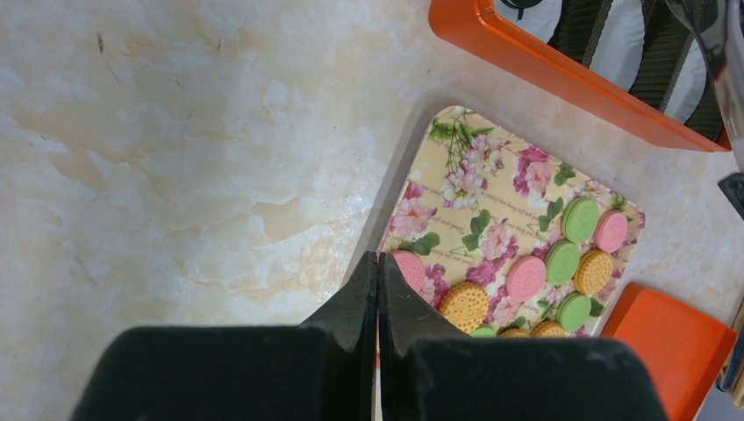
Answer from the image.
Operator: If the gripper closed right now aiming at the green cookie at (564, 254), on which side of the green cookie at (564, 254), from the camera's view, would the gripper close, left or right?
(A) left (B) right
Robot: (A)
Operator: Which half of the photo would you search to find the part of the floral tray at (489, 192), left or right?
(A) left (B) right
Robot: (B)
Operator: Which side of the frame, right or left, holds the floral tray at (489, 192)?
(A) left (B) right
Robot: (B)
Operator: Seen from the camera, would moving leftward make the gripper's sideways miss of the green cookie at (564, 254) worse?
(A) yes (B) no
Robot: (A)
